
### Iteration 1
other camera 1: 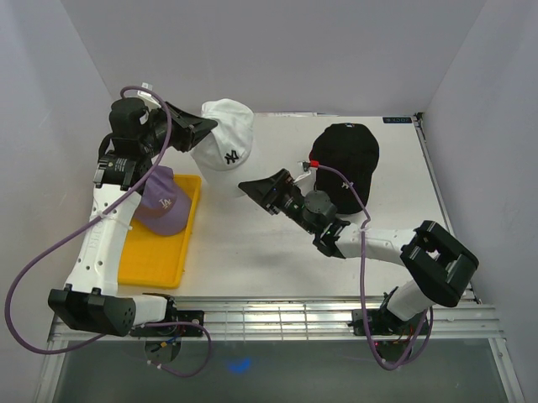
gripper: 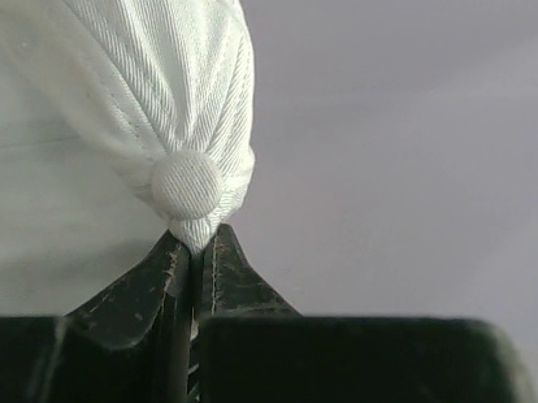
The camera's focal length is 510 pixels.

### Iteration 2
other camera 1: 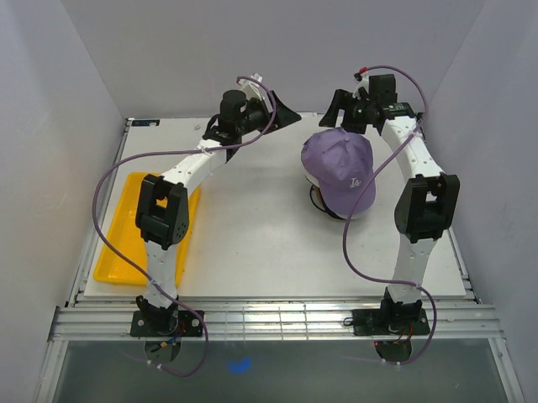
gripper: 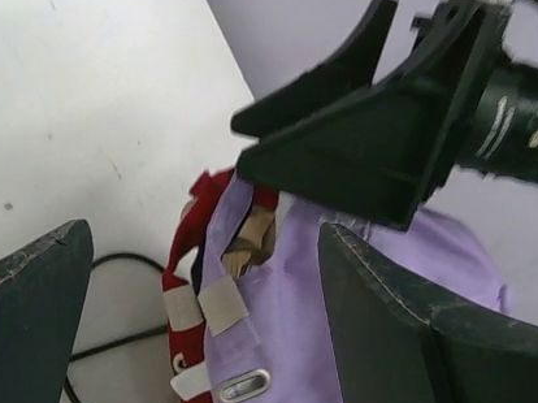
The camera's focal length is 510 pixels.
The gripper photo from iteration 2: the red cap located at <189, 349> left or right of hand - left
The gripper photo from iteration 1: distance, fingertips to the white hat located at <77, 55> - 2.4 inches
